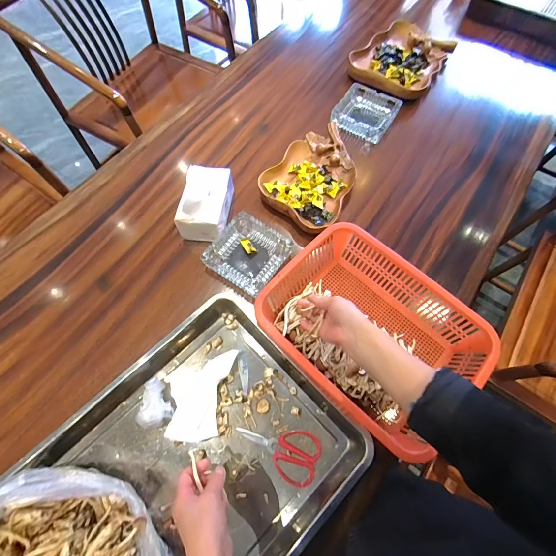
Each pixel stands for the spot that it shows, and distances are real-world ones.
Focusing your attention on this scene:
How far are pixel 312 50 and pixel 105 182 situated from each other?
2.626 feet

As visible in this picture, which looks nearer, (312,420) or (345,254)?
(312,420)

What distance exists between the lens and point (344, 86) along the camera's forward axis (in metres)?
0.913

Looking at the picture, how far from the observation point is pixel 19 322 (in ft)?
2.027

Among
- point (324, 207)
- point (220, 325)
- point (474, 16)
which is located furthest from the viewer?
point (474, 16)

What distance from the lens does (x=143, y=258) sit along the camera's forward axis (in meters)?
0.677

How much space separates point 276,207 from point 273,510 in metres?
0.585

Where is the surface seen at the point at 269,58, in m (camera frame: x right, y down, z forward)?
(-0.028, -0.713, 0.976)

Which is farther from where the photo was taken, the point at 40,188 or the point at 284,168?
the point at 40,188

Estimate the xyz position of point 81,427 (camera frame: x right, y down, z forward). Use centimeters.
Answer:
(-34.1, 26.0, 52.3)

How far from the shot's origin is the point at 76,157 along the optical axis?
1.762 m

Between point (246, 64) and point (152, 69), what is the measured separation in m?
0.805

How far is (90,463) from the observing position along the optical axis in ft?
1.695

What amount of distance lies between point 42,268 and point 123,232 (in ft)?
0.599

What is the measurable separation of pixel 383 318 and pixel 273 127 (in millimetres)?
586

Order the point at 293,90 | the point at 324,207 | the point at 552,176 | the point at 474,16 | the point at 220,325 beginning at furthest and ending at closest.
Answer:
the point at 552,176
the point at 474,16
the point at 293,90
the point at 324,207
the point at 220,325

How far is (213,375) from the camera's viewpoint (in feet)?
1.856

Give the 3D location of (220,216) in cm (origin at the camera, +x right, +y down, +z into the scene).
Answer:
(-12.3, -13.1, 64.5)

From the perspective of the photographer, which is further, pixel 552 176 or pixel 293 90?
pixel 552 176

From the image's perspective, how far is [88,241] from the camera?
68.7cm

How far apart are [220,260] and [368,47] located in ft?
2.784

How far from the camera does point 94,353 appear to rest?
1.955 ft

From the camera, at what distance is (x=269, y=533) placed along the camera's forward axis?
0.482 m
